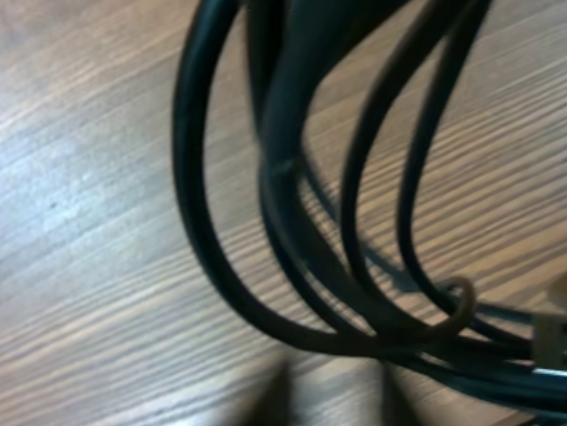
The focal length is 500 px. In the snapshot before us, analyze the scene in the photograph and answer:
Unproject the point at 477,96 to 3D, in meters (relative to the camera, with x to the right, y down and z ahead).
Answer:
(0.133, -0.080, 0.326)

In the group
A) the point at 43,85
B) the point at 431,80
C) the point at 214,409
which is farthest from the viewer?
the point at 214,409

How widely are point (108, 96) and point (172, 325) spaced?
166mm

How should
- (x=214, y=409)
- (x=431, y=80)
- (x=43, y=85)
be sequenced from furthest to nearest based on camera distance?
(x=214, y=409), (x=43, y=85), (x=431, y=80)

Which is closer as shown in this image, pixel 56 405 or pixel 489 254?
pixel 489 254

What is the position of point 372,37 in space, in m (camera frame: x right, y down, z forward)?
(0.061, -0.119, 0.328)

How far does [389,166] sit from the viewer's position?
1.113 feet

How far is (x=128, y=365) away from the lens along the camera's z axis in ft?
1.244

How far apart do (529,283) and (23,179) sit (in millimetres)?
363

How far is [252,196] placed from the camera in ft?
1.154

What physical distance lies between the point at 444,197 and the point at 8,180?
0.303 meters

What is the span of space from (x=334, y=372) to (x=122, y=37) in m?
0.276

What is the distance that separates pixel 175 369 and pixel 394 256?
0.178 m

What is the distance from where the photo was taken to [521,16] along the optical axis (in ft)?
1.033

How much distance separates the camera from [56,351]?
382 millimetres

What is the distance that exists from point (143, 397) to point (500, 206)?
292 millimetres

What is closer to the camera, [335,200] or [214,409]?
[335,200]

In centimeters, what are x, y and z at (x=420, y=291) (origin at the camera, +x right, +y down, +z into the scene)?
(9.8, 5.6, 34.9)

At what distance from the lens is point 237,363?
1.220 ft

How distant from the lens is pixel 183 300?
368 mm

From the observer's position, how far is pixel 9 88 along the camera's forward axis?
0.356 m

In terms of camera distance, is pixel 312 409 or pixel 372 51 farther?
pixel 312 409

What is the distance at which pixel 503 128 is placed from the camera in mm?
328
